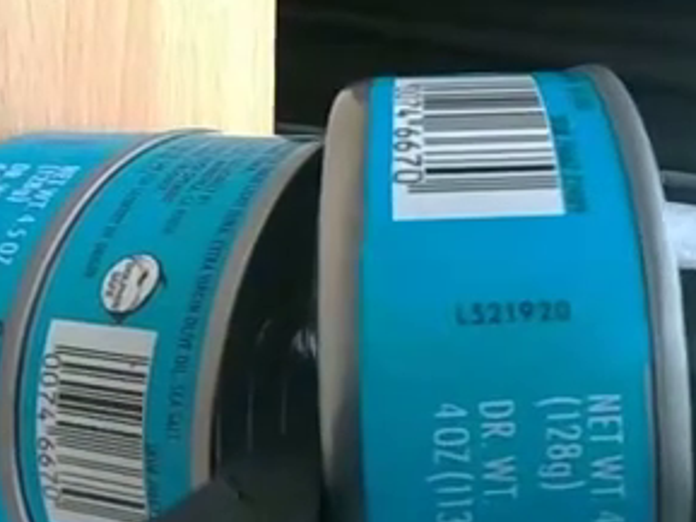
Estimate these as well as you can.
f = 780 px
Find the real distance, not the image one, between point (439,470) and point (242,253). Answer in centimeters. Around 4.0 centimeters.
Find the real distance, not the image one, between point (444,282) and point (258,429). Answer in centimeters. Around 3.2 centimeters.
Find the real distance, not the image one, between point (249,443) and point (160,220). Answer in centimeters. Around 3.4 centimeters.
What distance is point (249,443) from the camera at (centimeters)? Around 9.8 centimeters.
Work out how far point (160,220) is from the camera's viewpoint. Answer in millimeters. Approximately 112 millimeters.
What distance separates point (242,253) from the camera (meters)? It's 0.104 meters away.
